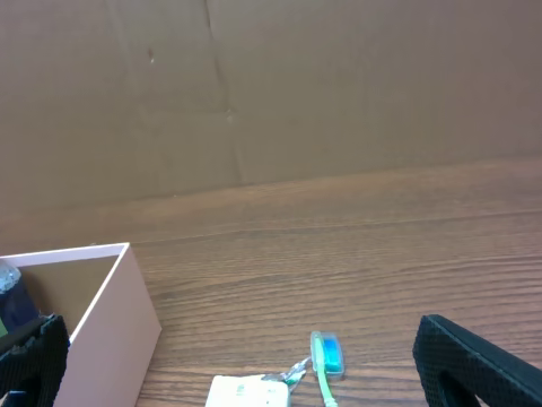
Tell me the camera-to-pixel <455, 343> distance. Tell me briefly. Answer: It's about 8.2 cm away.
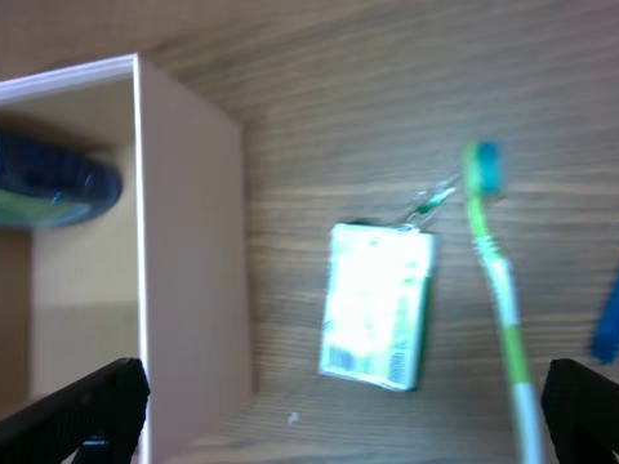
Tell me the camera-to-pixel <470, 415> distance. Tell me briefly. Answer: It's about 23.4 cm away.
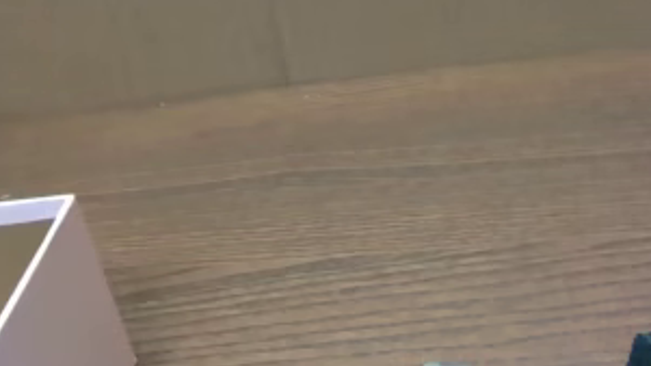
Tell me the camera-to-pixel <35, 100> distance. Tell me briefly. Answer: It's about 66.3 cm away.
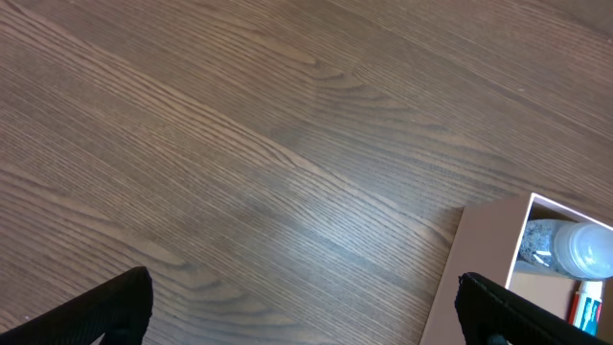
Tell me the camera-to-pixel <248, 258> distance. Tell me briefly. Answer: It's about 33.4 cm away.
